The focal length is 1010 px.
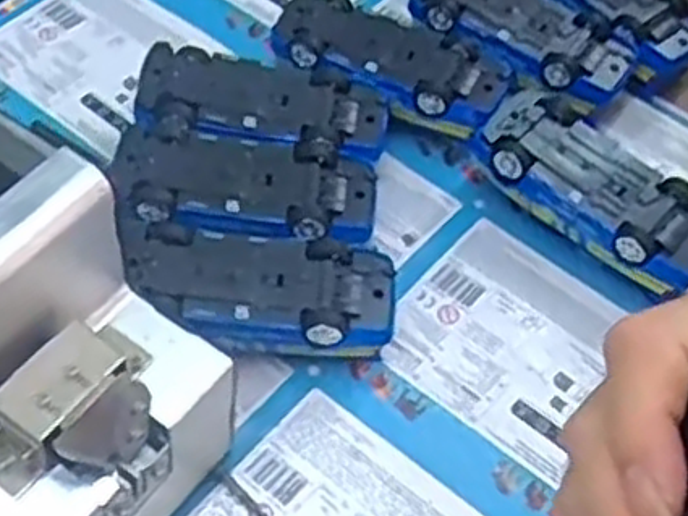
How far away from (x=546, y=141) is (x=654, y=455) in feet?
1.049

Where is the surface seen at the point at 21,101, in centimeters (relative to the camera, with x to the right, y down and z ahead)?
(-18.3, -8.9, 56.7)

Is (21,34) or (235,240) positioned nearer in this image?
(235,240)

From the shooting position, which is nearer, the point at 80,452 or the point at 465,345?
the point at 80,452

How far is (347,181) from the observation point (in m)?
0.505

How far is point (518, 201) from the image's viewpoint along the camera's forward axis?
0.538 m

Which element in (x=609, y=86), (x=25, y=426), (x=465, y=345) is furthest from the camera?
(x=609, y=86)

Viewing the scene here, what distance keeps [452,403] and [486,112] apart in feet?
0.548

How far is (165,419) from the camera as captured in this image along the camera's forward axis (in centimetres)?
36.6

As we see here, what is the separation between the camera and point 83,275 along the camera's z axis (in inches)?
15.24

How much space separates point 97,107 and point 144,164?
0.322 ft

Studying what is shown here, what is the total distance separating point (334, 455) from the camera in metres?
0.454

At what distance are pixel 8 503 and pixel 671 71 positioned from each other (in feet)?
1.500

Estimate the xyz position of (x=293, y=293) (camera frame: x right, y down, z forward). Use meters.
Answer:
(-0.023, 0.016, 0.457)

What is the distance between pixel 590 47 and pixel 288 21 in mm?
172

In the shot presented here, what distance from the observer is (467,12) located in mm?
597

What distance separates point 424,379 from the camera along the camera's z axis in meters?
0.485

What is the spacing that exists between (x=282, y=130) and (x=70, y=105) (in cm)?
13.5

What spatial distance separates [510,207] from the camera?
54.4cm

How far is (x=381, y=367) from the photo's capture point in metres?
0.483

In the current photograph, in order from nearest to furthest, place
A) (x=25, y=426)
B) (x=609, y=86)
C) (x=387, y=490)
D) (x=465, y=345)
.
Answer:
1. (x=25, y=426)
2. (x=387, y=490)
3. (x=465, y=345)
4. (x=609, y=86)

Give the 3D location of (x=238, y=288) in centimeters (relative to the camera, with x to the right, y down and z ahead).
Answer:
(-4.8, 1.4, 45.7)
